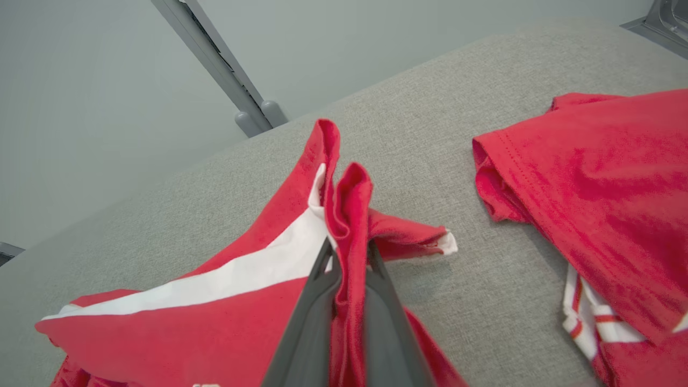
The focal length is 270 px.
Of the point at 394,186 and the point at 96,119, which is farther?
the point at 96,119

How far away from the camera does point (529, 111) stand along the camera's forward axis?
207 mm

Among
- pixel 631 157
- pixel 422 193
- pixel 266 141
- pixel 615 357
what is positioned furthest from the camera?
pixel 266 141

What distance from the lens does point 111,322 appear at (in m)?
0.161

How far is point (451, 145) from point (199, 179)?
27.8cm

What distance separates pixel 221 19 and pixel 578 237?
0.605 m

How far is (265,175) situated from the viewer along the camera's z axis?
272mm

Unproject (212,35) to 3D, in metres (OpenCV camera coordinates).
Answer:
(-0.248, -0.339, 0.487)

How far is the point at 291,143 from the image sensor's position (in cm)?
29.2

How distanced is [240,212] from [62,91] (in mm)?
593

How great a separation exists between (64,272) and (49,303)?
0.039 m

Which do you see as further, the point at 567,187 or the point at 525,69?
the point at 525,69

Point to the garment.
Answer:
[349,204]

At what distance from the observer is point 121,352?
149mm

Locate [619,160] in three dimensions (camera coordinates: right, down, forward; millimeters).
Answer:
(145, -29, 133)

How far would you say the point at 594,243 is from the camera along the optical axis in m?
0.125

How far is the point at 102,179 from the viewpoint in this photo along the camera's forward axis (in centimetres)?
70.3

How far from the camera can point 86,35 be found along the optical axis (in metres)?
0.443
